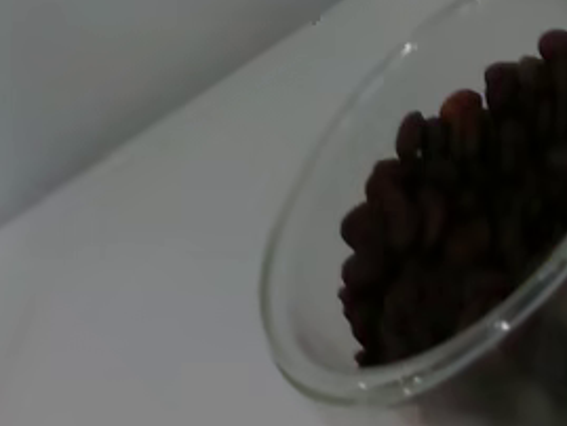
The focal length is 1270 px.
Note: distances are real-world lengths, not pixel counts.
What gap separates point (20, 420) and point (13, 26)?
16.0cm

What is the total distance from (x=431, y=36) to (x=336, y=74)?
200mm

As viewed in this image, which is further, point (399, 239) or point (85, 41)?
point (85, 41)

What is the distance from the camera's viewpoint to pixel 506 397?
20.1 cm

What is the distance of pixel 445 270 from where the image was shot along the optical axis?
0.236 meters

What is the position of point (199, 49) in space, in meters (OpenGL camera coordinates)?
(-0.034, 0.067, -0.521)

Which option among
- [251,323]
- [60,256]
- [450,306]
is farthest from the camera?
[60,256]

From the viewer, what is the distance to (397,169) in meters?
0.253

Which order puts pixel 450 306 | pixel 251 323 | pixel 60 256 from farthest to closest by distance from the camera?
1. pixel 60 256
2. pixel 251 323
3. pixel 450 306

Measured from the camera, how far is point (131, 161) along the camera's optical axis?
551 millimetres

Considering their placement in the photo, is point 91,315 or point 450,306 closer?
point 450,306

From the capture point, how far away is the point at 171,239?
47.9 centimetres

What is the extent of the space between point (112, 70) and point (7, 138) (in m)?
0.074

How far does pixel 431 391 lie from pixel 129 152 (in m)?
0.377

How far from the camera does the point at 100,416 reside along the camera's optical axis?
0.446m

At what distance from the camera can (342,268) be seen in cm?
24.5

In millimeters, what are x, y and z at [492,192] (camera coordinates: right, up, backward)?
(39, 4, -243)

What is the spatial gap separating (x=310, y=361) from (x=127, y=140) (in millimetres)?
362

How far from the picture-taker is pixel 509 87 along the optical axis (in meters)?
0.248

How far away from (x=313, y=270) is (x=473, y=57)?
53 millimetres

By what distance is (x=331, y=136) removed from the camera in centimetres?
25.8

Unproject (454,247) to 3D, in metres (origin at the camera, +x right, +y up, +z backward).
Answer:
(0.031, -0.006, -0.236)

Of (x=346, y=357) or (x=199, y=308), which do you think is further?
(x=199, y=308)
